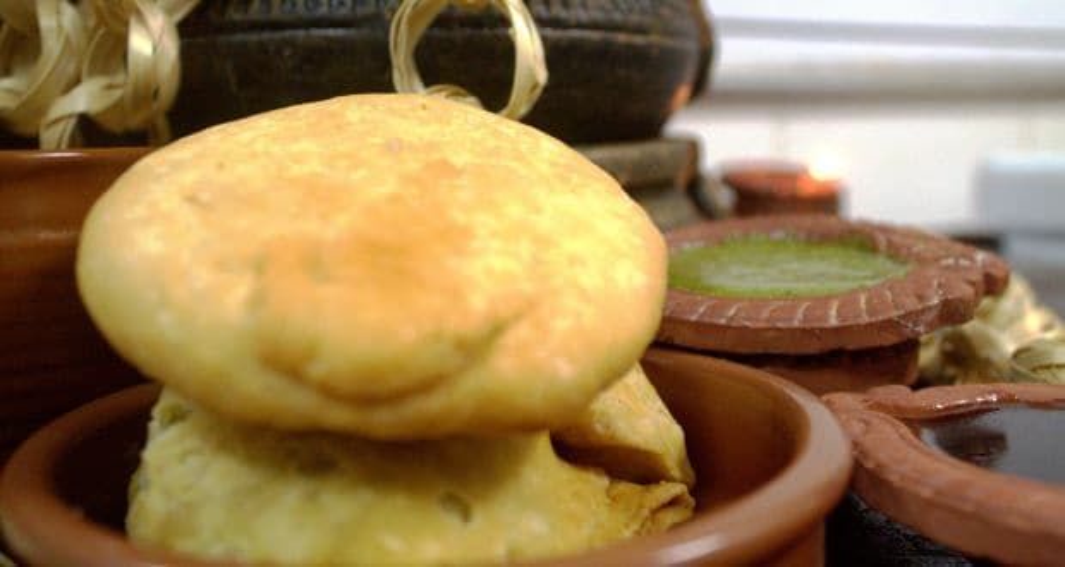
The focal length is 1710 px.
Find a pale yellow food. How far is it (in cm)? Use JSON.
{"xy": [377, 270], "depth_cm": 25.7}
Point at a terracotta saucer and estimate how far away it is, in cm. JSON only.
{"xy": [833, 315], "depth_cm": 35.2}
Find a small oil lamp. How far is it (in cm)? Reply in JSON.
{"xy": [782, 188], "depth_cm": 57.5}
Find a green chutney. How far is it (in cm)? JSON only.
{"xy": [780, 268], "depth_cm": 40.3}
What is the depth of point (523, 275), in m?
0.263
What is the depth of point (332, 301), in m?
0.254
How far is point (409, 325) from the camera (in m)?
0.254
